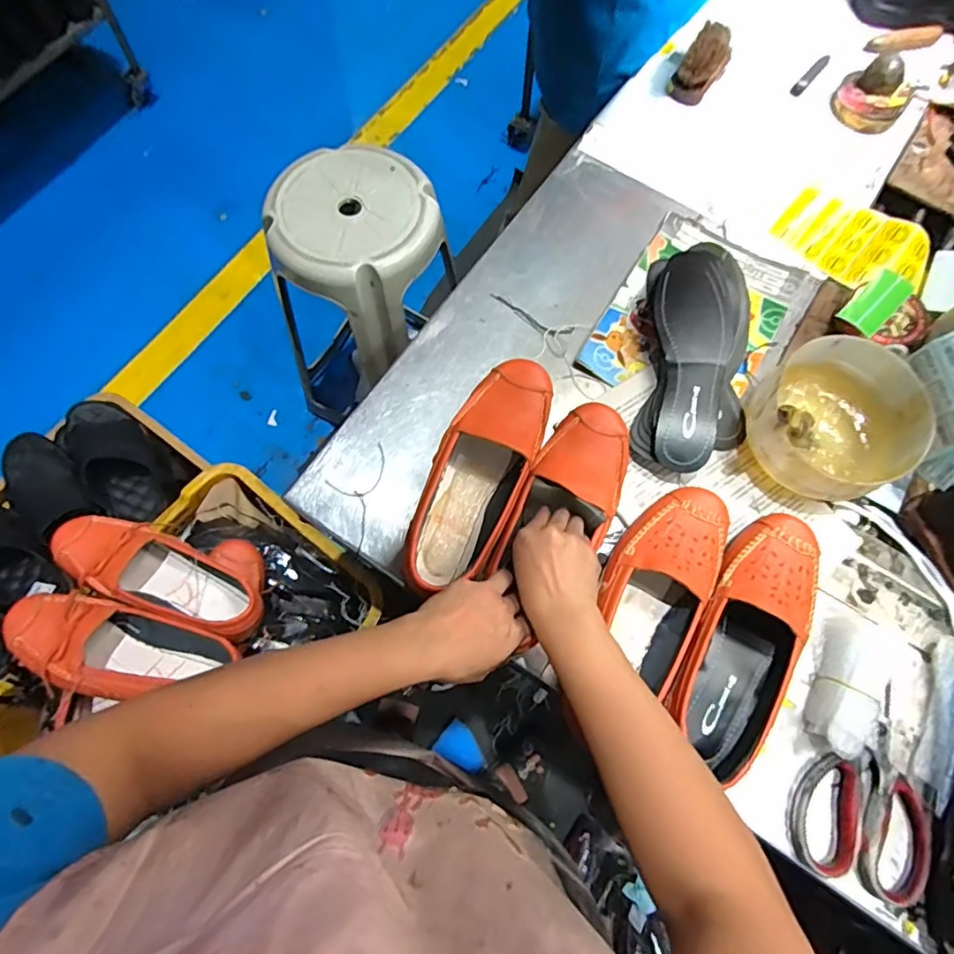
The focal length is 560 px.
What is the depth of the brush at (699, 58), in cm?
73.1
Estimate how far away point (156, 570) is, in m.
0.612
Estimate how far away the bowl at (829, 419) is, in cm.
55.4
